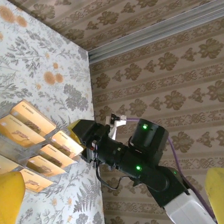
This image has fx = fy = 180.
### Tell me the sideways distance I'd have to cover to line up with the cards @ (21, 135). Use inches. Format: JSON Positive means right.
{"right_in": -6.6}

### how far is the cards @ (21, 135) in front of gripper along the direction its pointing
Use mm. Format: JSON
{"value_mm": 212}

